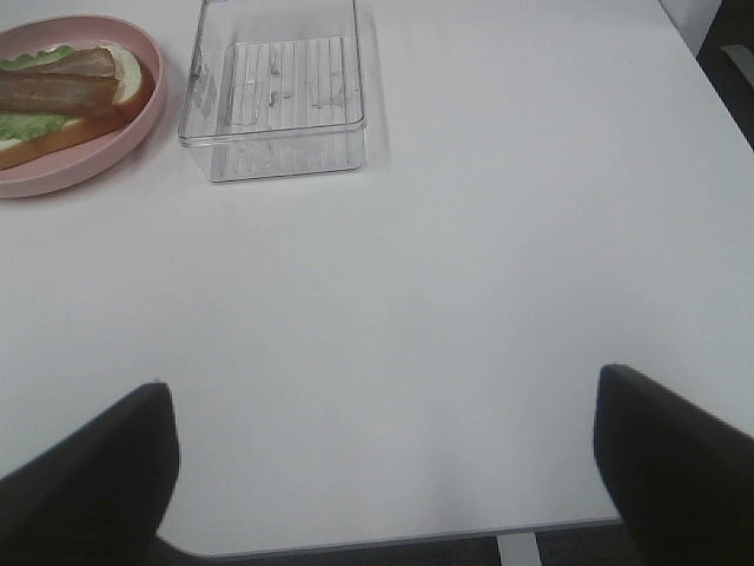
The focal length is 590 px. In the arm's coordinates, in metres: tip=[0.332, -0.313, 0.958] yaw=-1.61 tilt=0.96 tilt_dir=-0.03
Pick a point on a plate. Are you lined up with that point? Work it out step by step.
Plate: pixel (59, 170)
Going straight down, the gripper lands: below the picture
Offset right in the picture ≈ -0.224 m
Offset up in the picture ≈ 0.256 m
Picture right, in the arm's axes = (cos(yaw), sin(yaw)) = (cos(-1.61), sin(-1.61)) = (-0.039, -0.999)
Picture up, in the arm's axes = (-sin(yaw), cos(yaw)) = (0.999, -0.039)
Move = offset right × picture right + offset up × picture up = -0.224 × (-0.039, -0.999) + 0.256 × (0.999, -0.039) = (0.264, 0.214) m
New position = tip + move = (0.332, -0.313) + (0.264, 0.214) = (0.596, -0.099) m
Distance to move = √(0.264² + 0.214²) = 0.340 m
Lined up (within 0.02 m)? 0.340 ≥ 0.02, so no
